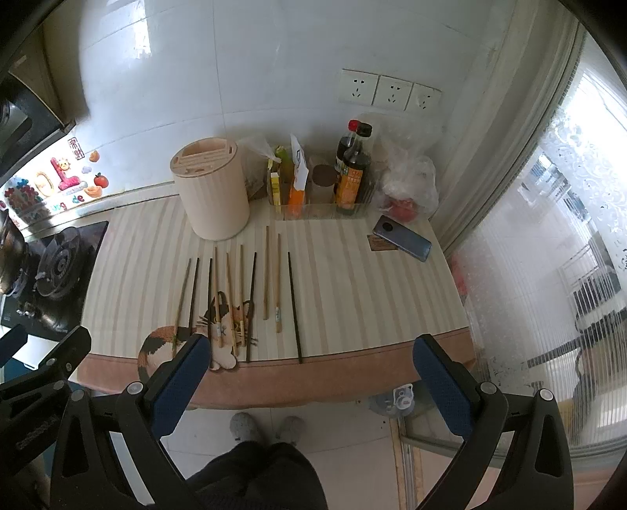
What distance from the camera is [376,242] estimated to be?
20.44 inches

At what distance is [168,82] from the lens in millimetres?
295

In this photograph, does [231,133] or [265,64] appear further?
[231,133]

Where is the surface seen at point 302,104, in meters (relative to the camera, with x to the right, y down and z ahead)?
(-0.025, -0.326, 0.409)

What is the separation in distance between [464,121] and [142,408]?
645 mm

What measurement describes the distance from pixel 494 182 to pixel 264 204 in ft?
1.764

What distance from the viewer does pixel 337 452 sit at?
810mm

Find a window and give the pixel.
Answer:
(568, 235)

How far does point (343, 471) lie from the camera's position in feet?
2.501

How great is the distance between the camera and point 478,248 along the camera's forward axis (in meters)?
0.524

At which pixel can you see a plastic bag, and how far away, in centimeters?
(408, 184), 45.0 centimeters

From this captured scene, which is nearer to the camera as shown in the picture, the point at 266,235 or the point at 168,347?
the point at 168,347

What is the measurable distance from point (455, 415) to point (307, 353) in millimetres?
346

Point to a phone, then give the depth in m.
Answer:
(402,243), 0.519 m

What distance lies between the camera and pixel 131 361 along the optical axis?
0.333m

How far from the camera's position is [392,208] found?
1.700 ft

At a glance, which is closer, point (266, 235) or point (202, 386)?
point (202, 386)

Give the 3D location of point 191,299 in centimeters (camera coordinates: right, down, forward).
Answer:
(-23.6, 6.6, 41.3)

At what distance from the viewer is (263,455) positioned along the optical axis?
632 mm

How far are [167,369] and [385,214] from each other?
1.784 ft
